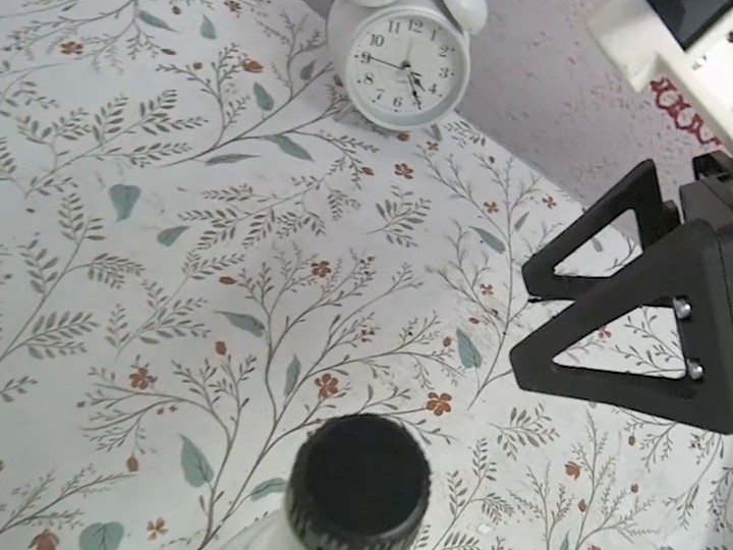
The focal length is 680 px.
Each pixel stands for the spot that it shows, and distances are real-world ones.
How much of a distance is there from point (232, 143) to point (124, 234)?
0.108 meters

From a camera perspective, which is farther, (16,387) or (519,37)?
(519,37)

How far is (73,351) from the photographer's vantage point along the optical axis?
0.439 metres

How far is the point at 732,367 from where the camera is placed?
0.630ft

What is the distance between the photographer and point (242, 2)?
0.657 m

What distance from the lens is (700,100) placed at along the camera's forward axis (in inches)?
8.40

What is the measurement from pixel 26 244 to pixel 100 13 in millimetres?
218

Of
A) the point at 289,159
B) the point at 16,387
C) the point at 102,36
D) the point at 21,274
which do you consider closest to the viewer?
the point at 16,387

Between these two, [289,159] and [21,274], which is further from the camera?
[289,159]

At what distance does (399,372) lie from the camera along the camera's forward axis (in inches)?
18.28

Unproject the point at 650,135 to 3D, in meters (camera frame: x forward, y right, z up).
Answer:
(0.603, 0.262, 0.123)

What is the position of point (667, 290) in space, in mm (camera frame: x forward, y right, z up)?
(198, 93, -4)

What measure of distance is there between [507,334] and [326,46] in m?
0.302

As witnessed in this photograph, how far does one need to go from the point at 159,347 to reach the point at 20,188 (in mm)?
135

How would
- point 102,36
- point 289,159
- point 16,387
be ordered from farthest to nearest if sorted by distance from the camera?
point 102,36 > point 289,159 > point 16,387

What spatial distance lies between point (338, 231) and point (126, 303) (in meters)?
0.144

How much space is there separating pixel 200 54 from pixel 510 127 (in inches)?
11.05

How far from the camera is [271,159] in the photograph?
0.556m

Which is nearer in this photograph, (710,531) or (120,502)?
(120,502)

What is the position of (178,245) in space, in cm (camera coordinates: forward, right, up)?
(49.5, -11.4, 1.5)

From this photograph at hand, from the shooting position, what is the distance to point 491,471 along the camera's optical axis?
1.420ft

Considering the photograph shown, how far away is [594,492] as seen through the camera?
0.434 m

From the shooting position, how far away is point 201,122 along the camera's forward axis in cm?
56.4
